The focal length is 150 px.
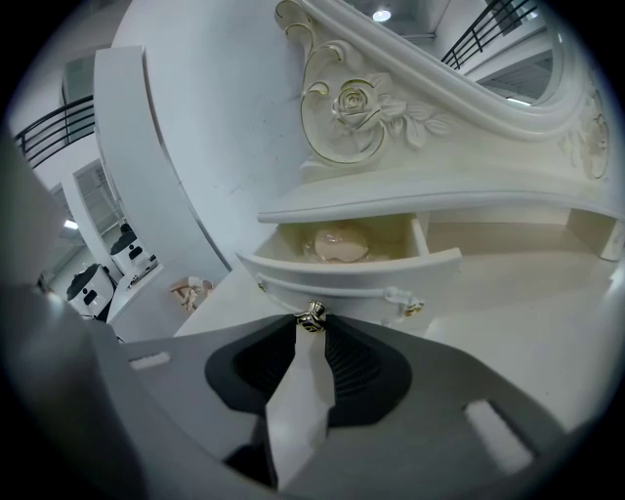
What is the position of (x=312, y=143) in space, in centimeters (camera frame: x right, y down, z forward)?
(-0.2, -16.8, 20.6)

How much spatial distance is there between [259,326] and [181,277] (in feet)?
2.510

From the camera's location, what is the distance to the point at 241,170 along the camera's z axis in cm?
36.3

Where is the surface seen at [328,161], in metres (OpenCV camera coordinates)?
(0.025, -0.140, 0.217)

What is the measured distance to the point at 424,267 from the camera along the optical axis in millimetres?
82

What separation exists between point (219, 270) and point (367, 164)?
841 millimetres

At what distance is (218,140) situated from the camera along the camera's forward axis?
0.329 metres

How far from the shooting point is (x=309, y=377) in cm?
10.8

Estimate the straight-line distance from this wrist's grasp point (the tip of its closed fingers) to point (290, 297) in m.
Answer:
0.022

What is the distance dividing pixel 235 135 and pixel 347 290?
0.444 metres

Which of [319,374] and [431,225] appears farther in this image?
[431,225]

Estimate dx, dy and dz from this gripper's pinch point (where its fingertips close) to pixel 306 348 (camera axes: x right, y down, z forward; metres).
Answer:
(0.000, 0.046, 0.024)

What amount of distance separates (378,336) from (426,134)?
251 mm

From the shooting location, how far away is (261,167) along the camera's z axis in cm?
33.4

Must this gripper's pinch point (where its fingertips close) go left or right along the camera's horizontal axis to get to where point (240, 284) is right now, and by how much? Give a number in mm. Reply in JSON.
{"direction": "left", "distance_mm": 117}

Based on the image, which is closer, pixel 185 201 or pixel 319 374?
pixel 319 374

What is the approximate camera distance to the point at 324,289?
10.4cm

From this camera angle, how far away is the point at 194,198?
0.550 m

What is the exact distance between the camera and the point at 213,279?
0.699 metres

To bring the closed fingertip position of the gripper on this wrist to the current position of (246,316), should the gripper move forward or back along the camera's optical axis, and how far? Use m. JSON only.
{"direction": "forward", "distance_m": 0.070}

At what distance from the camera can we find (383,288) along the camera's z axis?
0.311ft

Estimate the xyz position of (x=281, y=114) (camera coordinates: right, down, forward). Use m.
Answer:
(-0.064, -0.275, 0.237)

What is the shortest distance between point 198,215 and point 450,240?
89.9cm

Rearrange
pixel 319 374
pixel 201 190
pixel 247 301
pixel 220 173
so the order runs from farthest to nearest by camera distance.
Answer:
pixel 201 190, pixel 220 173, pixel 247 301, pixel 319 374

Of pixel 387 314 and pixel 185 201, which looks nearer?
pixel 387 314

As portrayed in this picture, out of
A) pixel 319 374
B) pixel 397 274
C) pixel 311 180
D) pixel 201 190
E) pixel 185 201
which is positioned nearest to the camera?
pixel 397 274

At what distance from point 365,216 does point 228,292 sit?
239mm
